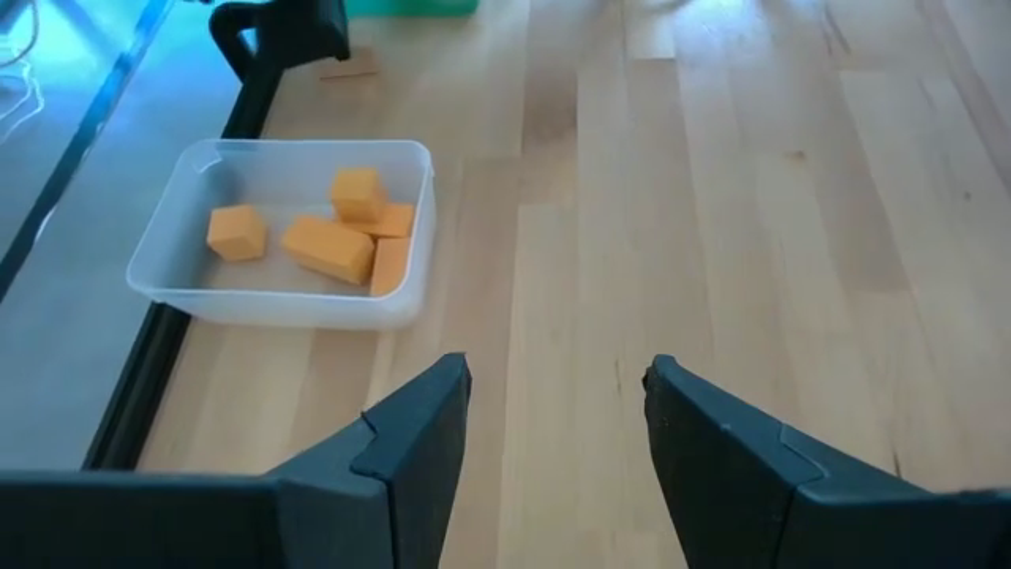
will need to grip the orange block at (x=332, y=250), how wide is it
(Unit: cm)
3.9
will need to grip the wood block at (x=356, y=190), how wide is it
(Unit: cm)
4.0
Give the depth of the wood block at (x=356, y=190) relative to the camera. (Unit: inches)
14.9
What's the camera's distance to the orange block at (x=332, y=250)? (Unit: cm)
37.9
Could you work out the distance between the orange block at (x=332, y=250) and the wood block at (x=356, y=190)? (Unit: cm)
4.8
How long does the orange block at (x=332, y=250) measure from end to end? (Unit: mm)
69
